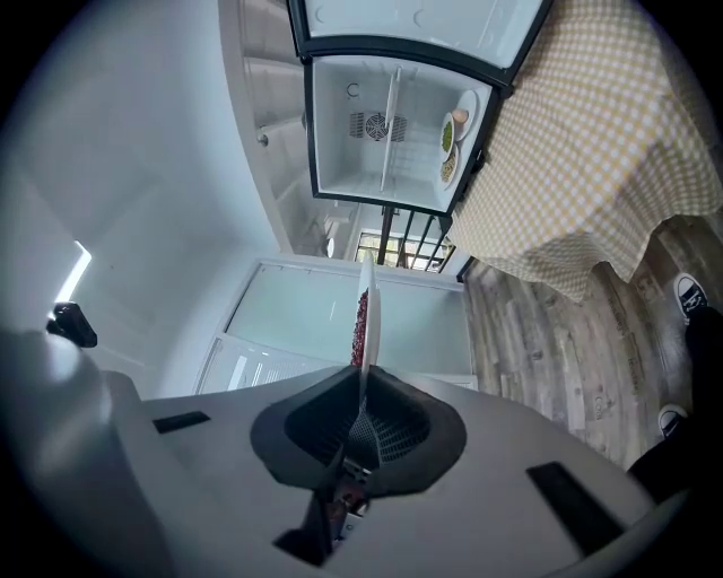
**Who's farther from the camera here, point column 336, row 246 or point column 472, row 200?
a. point column 472, row 200 b. point column 336, row 246**
b

**Answer this for the image: point column 348, row 313 closer to the camera than point column 332, row 174?
a. No b. Yes**
a

**Tell me the distance from the viewpoint to point column 275, row 147.
a. 3.9 ft b. 6.0 ft c. 9.0 ft**
c

**Tell me the distance from the camera to point column 471, row 332.
a. 2.9 ft b. 4.6 ft c. 12.0 ft d. 7.4 ft**
b

**Less than 3.6 ft from the camera: is that where point column 392, row 145 is?
a. Yes b. No**
a

**Let me check the distance from point column 332, row 174 to point column 348, row 313.
a. 6.4 ft b. 16.7 ft c. 10.4 ft d. 4.0 ft**
d

